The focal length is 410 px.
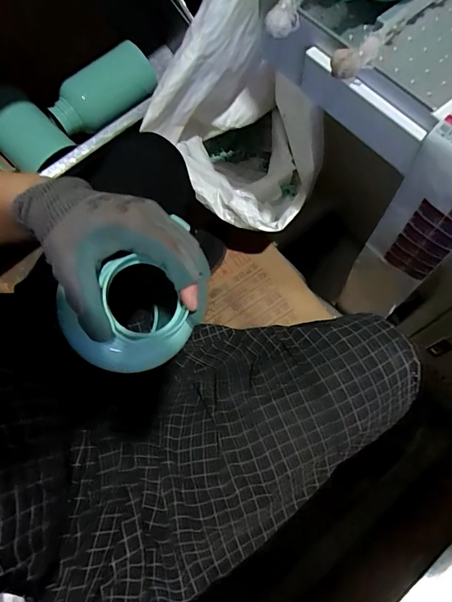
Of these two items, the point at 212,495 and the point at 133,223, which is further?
the point at 212,495

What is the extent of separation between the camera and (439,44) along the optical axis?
0.493m

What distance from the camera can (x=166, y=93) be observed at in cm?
79.8

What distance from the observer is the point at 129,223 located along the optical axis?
0.311 metres

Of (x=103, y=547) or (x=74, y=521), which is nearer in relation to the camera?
(x=74, y=521)

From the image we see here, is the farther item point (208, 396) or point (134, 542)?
point (208, 396)

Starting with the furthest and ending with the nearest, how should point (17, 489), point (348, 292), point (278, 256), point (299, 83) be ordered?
point (278, 256)
point (348, 292)
point (299, 83)
point (17, 489)

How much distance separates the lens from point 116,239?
1.021ft

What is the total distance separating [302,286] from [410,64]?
550 mm

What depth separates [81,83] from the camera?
0.903m

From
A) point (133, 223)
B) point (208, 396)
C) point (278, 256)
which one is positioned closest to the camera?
point (133, 223)

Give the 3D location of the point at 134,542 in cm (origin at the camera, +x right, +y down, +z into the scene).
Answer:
(-9.1, 24.2, 41.1)

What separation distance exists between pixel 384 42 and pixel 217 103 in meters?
0.559

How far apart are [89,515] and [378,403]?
308 mm

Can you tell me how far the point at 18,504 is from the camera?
0.264m

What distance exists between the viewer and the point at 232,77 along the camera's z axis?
895 mm

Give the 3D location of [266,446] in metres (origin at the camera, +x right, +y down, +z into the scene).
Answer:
(0.043, 0.153, 0.432)

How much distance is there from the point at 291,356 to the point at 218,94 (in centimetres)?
73.4

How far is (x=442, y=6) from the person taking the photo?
1.668 feet

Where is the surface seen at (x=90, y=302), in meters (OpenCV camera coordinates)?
(-0.101, 0.001, 0.308)

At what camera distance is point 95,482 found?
39.6cm

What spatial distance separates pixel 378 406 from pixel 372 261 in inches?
12.92

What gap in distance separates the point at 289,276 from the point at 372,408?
0.579 m
